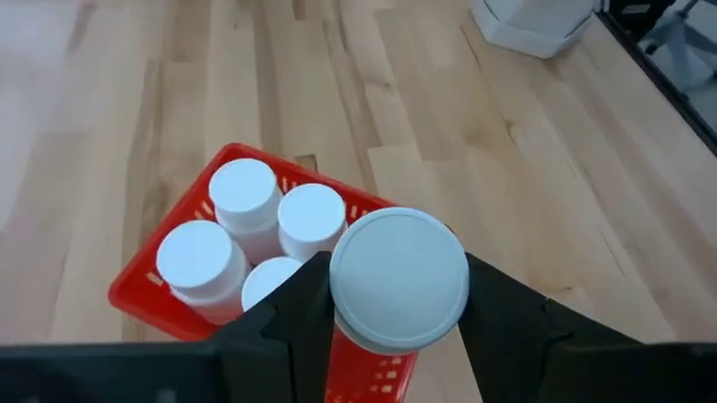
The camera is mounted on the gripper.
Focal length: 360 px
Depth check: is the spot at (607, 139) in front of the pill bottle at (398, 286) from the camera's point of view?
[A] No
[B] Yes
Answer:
A
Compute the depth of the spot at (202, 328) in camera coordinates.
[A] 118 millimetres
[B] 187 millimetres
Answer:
B
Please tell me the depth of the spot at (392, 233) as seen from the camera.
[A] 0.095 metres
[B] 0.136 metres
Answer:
A
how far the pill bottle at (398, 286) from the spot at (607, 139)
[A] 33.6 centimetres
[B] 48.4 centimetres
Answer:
A
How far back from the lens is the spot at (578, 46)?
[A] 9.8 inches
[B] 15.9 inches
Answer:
B
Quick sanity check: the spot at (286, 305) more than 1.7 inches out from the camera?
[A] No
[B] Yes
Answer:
B
